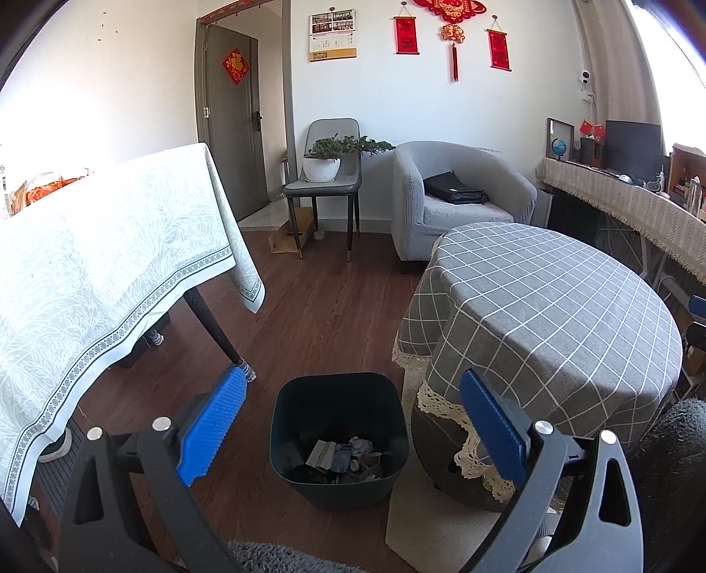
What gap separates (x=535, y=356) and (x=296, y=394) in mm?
435

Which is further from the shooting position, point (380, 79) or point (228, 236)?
point (380, 79)

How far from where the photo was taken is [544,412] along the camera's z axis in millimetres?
186

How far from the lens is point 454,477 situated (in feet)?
1.33

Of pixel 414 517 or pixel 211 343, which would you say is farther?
pixel 211 343

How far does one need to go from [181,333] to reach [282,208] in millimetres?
1911

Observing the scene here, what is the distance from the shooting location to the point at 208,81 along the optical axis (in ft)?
5.03

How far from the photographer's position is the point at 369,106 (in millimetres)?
1451

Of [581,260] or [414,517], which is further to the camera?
[414,517]

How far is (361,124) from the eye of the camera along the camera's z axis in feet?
5.00

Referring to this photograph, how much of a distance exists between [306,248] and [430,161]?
951mm

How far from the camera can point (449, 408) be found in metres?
0.30

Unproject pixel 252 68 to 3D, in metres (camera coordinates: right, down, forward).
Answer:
(-1.008, -2.281, 1.924)

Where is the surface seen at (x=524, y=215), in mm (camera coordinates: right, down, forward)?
(850, -376, 1090)

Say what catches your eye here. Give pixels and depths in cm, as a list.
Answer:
- dark bin [338,441]: 62.0 cm
- wood floor [327,318]: 110.7 cm

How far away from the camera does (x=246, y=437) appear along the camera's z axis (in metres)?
0.65

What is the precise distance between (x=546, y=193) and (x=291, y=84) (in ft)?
5.99

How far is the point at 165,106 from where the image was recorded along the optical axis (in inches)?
49.81
